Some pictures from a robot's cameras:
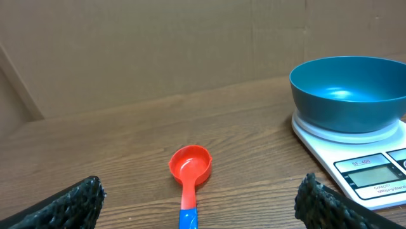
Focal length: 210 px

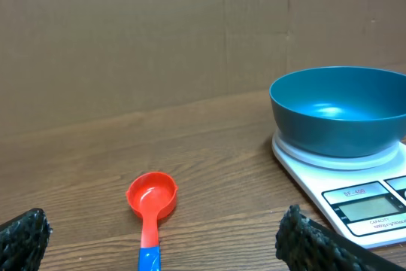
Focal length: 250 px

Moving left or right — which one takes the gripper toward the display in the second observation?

right

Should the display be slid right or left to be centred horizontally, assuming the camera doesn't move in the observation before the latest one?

left

